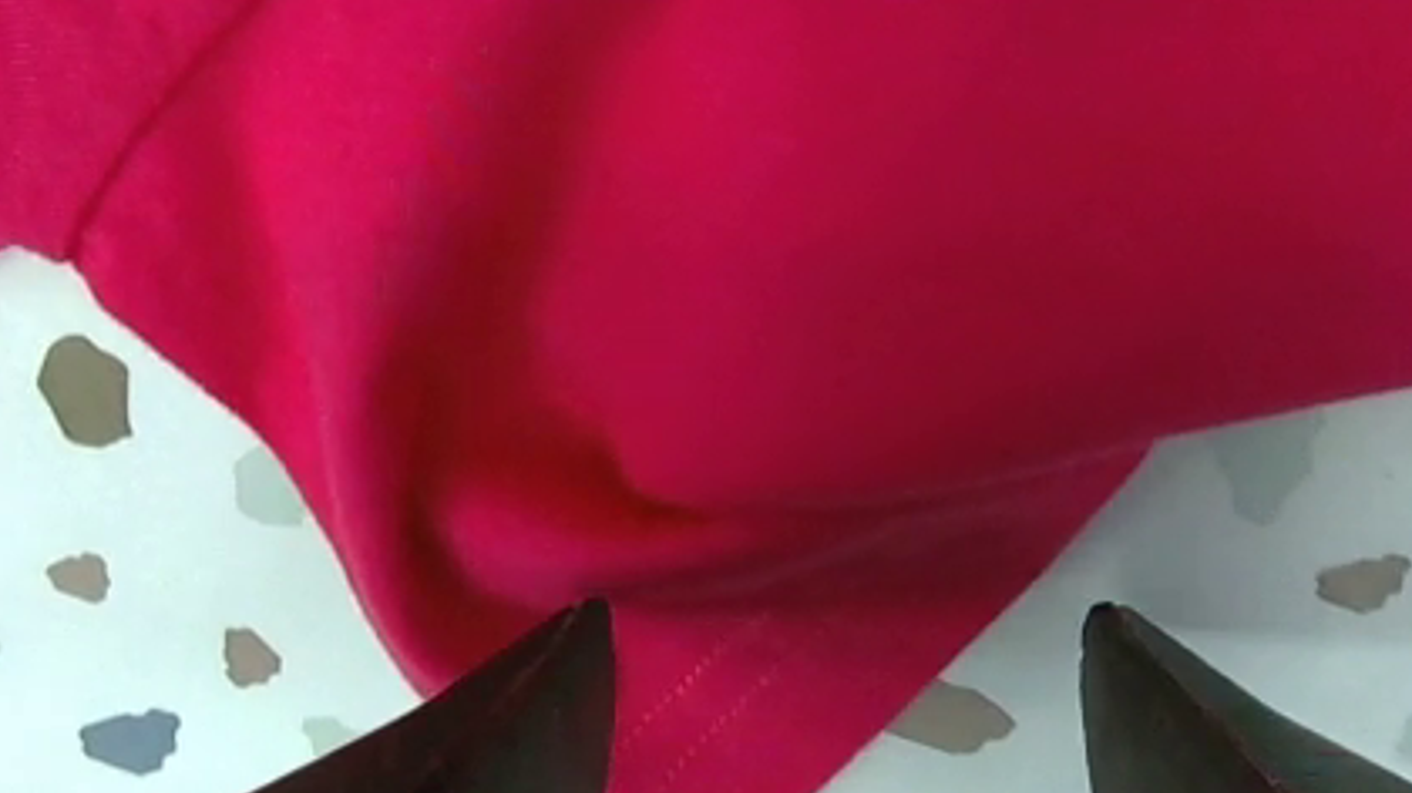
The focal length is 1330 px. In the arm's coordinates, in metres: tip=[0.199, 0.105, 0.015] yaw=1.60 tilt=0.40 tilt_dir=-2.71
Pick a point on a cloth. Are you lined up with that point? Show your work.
Cloth: at (707, 122)
Going straight down, the gripper lands at: (855, 605)
Error right in the picture ≈ -0.014 m
Error up in the picture ≈ 0.056 m
Picture right, in the arm's axes = (cos(yaw), sin(yaw)) = (cos(1.60), sin(1.60)) = (-0.029, 1.000)
Picture up, in the arm's axes = (-sin(yaw), cos(yaw)) = (-1.000, -0.029)
Move = error right * picture right + error up * picture up = -0.014 * (-0.029, 1.000) + 0.056 * (-1.000, -0.029) = (-0.056, -0.016) m
Goal = tip + move = (0.199, 0.105) + (-0.056, -0.016) = (0.143, 0.089) m
Distance to move = sqrt((-0.056)^2 + (-0.016)^2) = 0.058 m
Lined up (within 0.02 m)? 0.058 >= 0.02, so no
